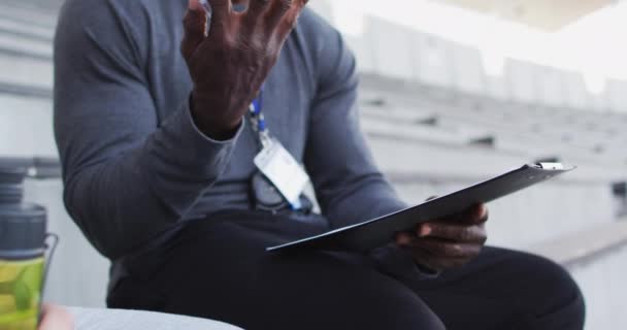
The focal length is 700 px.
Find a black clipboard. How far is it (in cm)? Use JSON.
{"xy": [424, 212], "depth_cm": 66.1}
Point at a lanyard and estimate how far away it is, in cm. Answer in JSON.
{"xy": [259, 120], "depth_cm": 87.5}
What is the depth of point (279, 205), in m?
0.864
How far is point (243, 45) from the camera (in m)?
0.605
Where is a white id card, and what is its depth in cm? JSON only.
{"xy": [283, 170], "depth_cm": 86.6}
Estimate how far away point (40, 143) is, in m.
1.138
